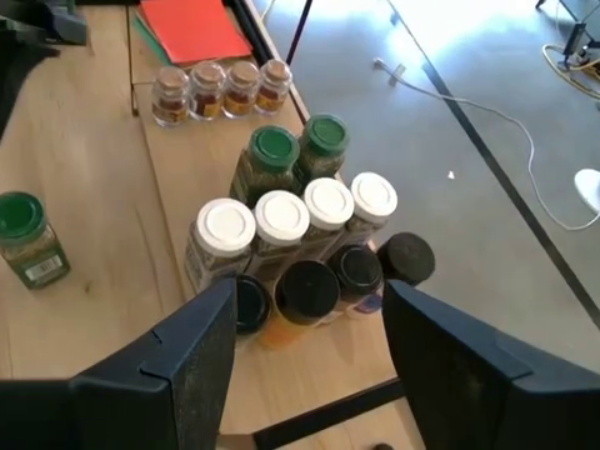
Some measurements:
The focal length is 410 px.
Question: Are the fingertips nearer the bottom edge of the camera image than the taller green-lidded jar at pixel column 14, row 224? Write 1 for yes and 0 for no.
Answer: 1

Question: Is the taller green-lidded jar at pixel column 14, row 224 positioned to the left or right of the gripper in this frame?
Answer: left

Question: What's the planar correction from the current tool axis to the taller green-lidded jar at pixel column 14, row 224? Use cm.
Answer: left by 20.9 cm, then down by 5.1 cm

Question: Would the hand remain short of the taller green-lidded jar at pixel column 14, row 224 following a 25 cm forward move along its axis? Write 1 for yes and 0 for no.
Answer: 0

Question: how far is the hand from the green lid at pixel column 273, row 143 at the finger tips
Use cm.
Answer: 25.9 cm

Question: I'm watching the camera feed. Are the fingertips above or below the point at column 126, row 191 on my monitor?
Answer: below

